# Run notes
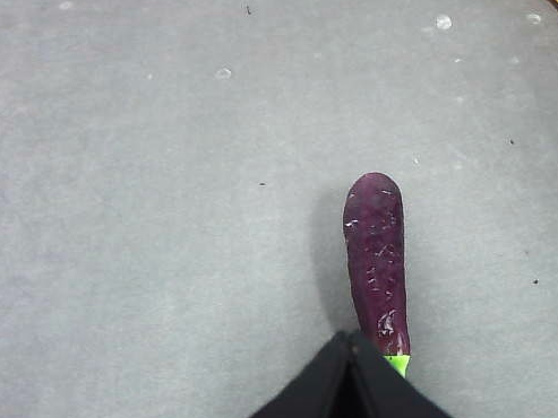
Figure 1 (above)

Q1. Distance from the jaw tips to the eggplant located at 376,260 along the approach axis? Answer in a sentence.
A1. In the pointing direction, the distance still to close between the jaws and the eggplant located at 376,260 is 20.6 centimeters.

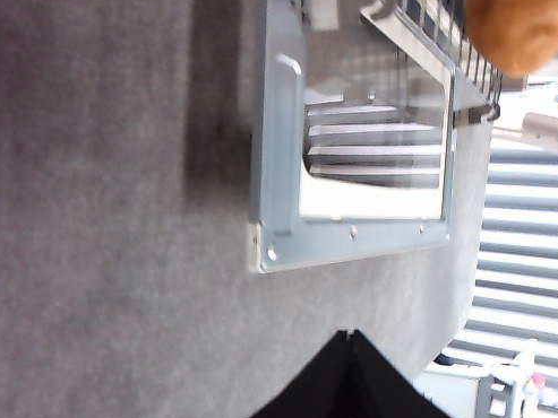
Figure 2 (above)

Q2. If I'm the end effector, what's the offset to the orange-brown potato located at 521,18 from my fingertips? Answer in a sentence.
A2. In gripper coordinates, the offset from the fingertips to the orange-brown potato located at 521,18 is 8.7 centimeters to the right, 8.6 centimeters up and 18.1 centimeters forward.

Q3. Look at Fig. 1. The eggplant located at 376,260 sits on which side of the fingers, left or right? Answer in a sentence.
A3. Horizontally, the eggplant located at 376,260 is offset from the gripper to the right.

